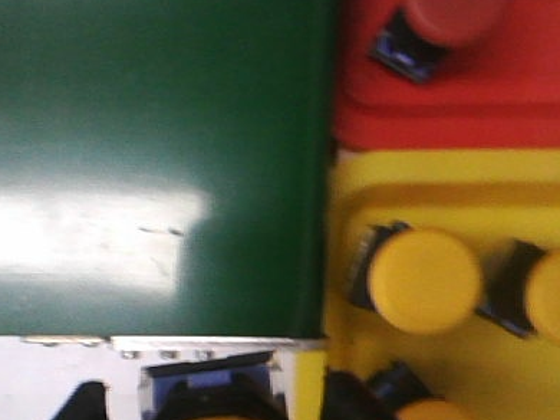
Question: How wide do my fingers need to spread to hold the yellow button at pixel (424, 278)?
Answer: 0.038 m

